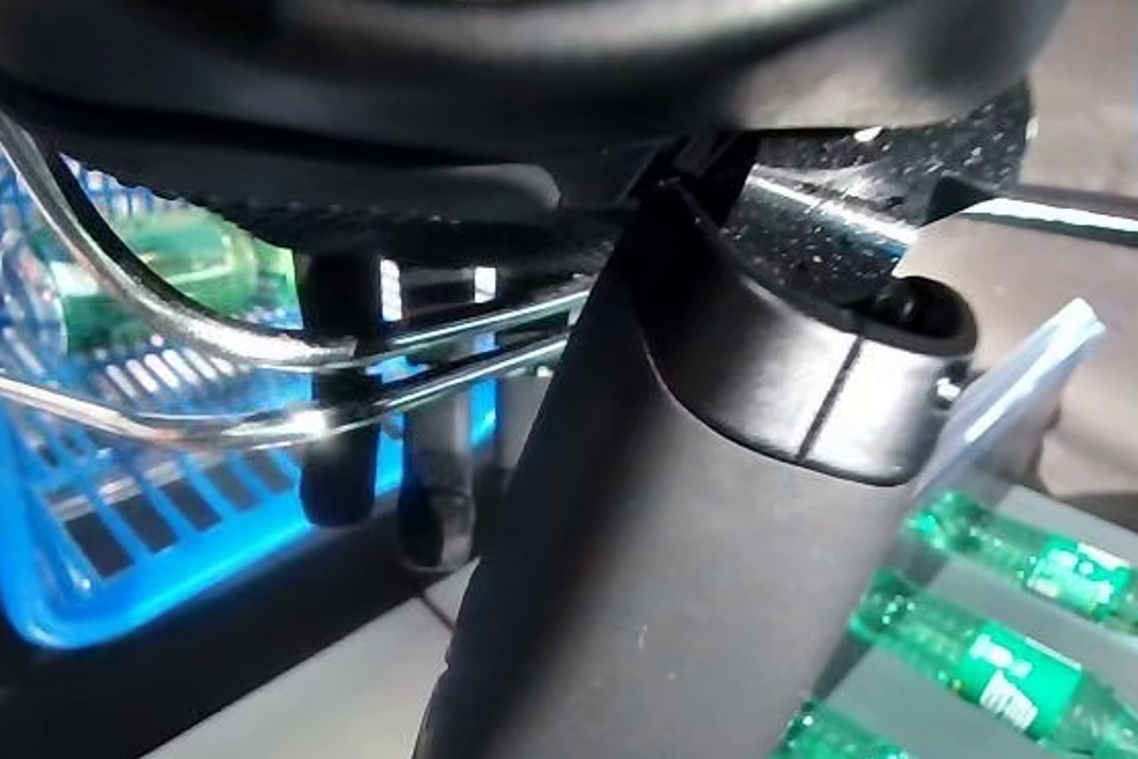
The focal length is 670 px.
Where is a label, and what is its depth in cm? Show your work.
Location: (1022, 680)
Edges: (998, 714), (1036, 644)
Size in the image = √((1036 - 998)² + (714 - 644)²) = 80 px
True size ≈ 5.2 cm
Distance from the camera = focal length × true size / size in the image = 670 × 5.2 / 80 = 43.5 cm
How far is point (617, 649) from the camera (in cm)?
7.0
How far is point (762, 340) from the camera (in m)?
0.058
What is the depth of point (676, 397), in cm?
6.2
